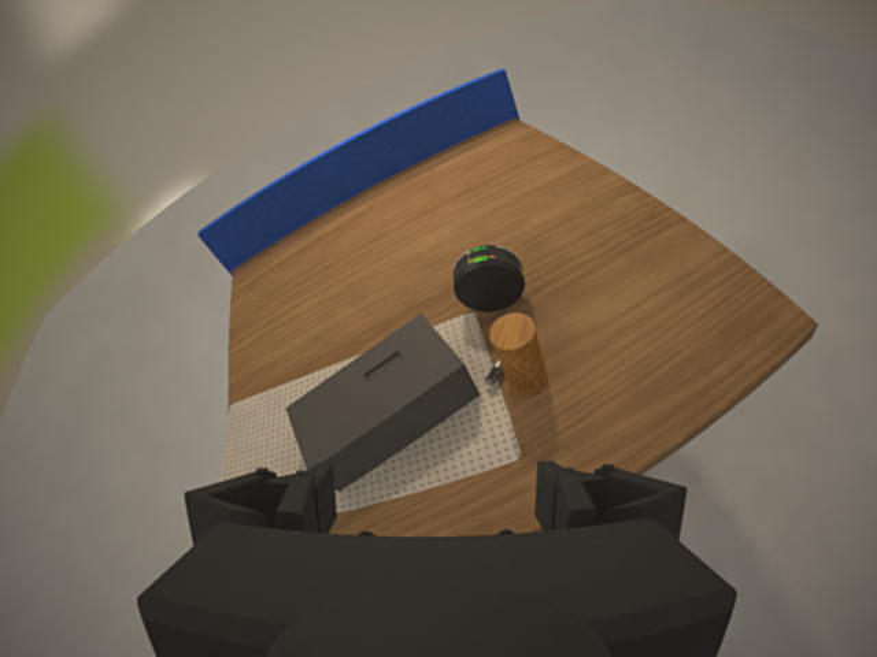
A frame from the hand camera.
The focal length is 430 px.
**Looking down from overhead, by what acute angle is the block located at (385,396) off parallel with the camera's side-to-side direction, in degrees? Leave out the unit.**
30

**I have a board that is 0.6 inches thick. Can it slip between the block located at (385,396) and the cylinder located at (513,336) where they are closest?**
yes

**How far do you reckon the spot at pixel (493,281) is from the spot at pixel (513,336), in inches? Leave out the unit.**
4.6

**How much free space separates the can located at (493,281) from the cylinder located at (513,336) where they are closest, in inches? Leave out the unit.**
3.3

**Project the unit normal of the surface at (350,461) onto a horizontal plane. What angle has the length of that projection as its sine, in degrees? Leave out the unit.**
90

